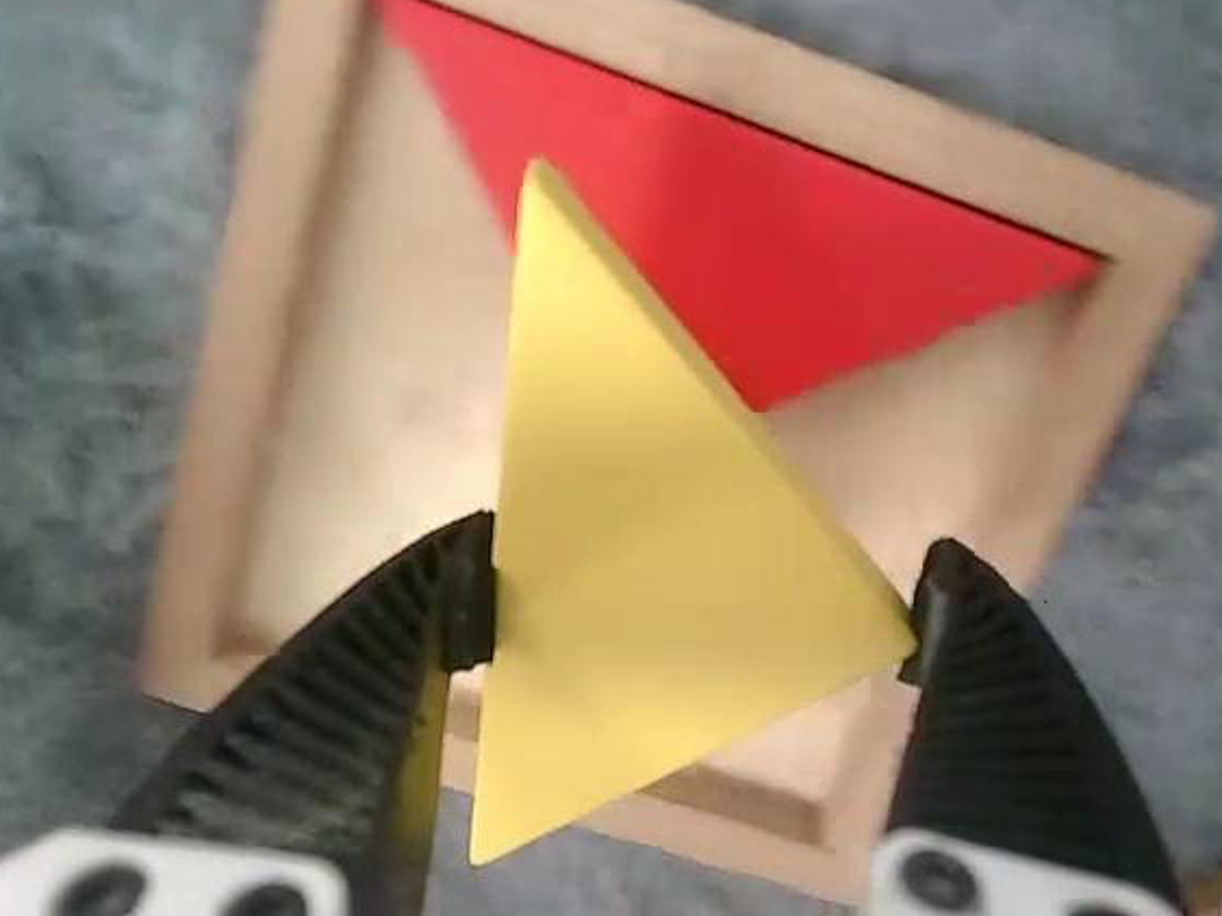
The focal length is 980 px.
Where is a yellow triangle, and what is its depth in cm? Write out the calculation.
Position in the image: (686, 600)
Edge pixels: (498, 512), (851, 539)
Apparent size = sqrt((851 - 498)**2 + (539 - 512)**2) = 354 px
Actual size ~ 3.9 cm
Depth = focal length * actual size / apparent size = 980 * 3.9 / 354 = 10.8 cm
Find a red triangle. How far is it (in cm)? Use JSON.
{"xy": [806, 265], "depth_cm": 13.2}
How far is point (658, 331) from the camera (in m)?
0.098
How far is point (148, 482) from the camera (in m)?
0.160
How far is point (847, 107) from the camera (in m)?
0.127
